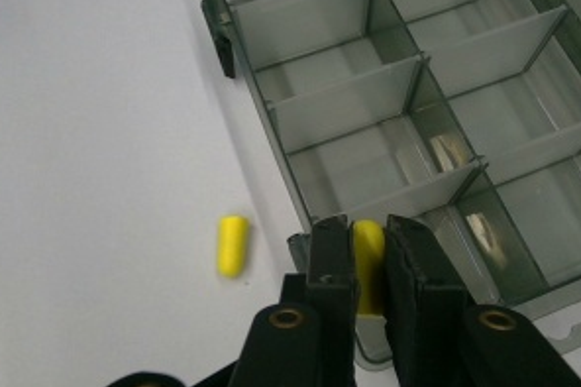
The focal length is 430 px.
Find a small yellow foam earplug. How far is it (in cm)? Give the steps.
Pixel: (232, 234)
Endpoints: (230, 277), (234, 217)
Size in pixels = sqrt((234 - 230)^2 + (277 - 217)^2) = 60 px
Actual size ≈ 2.5 cm
Distance = focal length * actual size / size in pixels = 430 * 2.5 / 60 = 17.9 cm
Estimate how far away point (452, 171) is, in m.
0.148
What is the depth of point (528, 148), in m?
0.154
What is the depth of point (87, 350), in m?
0.173
